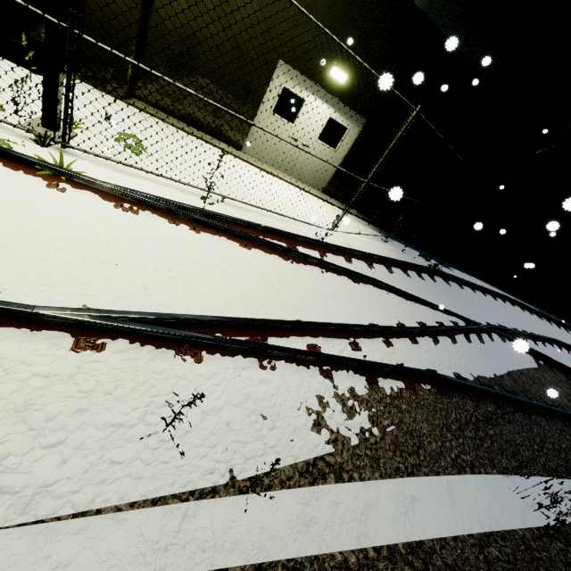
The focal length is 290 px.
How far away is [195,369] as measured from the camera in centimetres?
247

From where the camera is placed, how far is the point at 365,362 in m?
3.46

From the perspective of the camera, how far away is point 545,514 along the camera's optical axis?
3648 millimetres

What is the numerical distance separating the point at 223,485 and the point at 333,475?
1.03 meters

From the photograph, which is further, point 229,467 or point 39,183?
point 39,183

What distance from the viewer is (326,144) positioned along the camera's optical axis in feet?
29.1

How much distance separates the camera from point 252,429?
2.42 meters

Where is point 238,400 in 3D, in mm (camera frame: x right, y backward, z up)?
(-409, -2494, -1002)

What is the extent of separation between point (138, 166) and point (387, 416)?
214 inches

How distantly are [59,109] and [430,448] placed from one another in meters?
6.84

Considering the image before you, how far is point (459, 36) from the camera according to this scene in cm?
752

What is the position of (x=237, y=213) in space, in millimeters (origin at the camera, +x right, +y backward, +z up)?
(-864, -5168, 1300)

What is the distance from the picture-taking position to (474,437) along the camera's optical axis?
3.93 metres

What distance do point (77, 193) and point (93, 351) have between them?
2.22 metres

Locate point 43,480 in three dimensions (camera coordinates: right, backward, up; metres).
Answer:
(-1.36, -1.60, -1.09)

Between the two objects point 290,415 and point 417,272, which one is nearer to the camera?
point 290,415

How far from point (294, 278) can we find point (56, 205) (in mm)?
3023

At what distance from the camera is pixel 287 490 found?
2305 millimetres

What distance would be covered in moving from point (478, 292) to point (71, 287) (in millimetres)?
11408

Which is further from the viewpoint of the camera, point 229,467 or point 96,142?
point 96,142

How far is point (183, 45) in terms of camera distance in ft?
22.2

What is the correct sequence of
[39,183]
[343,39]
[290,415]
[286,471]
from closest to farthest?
[286,471] → [290,415] → [39,183] → [343,39]

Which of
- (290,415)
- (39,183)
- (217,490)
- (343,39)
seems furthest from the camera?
(343,39)
